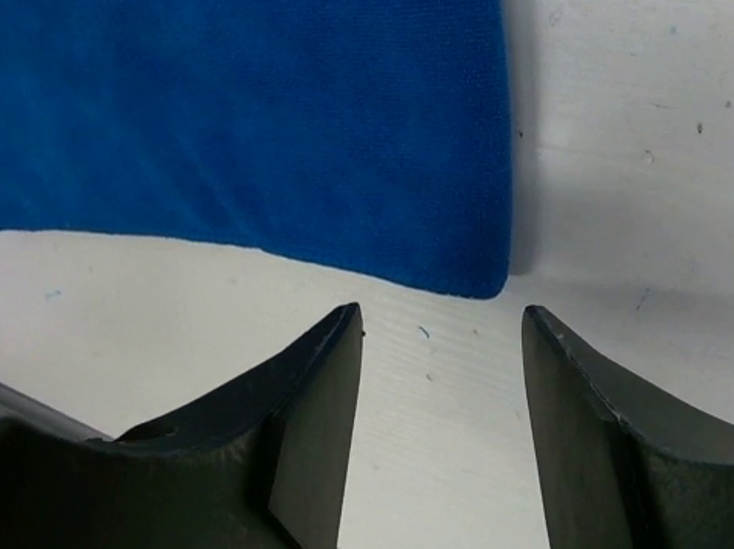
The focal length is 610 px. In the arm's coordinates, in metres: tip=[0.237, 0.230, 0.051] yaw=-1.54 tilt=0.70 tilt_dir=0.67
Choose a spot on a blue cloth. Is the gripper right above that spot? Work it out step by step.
Blue cloth: at (246, 57)
Where the gripper would land: (488, 279)
Error right in the image ≈ -0.078 m
Error up in the image ≈ 0.060 m
Image right, in the arm's axes = (cos(yaw), sin(yaw)) = (cos(-1.54), sin(-1.54)) = (0.031, -1.000)
Image up, in the arm's axes = (-sin(yaw), cos(yaw)) = (1.000, 0.031)
Move = error right * image right + error up * image up = -0.078 * (0.031, -1.000) + 0.060 * (1.000, 0.031) = (0.058, 0.080) m
Goal = tip + move = (0.237, 0.230) + (0.058, 0.080) = (0.295, 0.310) m
Length of the move = sqrt(0.058^2 + 0.080^2) = 0.099 m
Lined up (within 0.02 m)? 0.099 >= 0.02, so no
